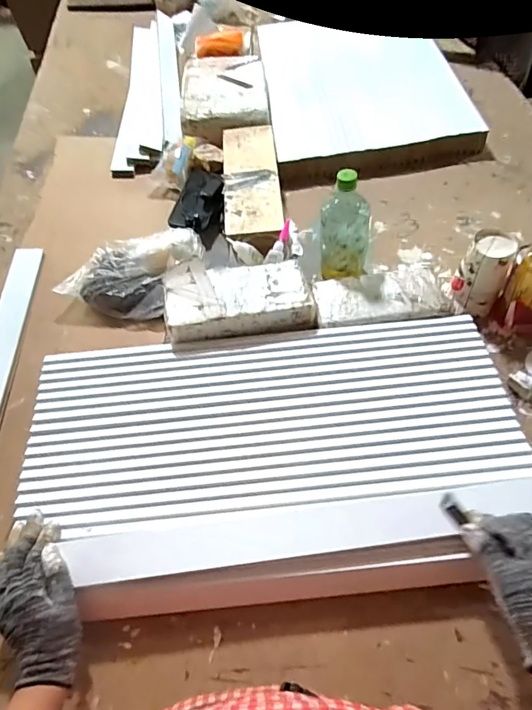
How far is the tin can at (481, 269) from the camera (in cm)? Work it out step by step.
Edge pixels: (505, 233), (465, 312)
Actual span ≈ 14.1 cm
Span in pixels = sqrt((505 - 465)^2 + (312 - 233)^2) = 89 px
Focal length ≈ 450 px
Depth = focal length * actual span / span in pixels = 450 * 14.1 / 89 = 71.3 cm
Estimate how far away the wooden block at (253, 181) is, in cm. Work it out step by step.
Edge pixels: (260, 126), (262, 254)
Actual span ≈ 25.6 cm
Span in pixels = sqrt((262 - 260)^2 + (254 - 126)^2) = 128 px
Depth = focal length * actual span / span in pixels = 450 * 25.6 / 128 = 90.0 cm
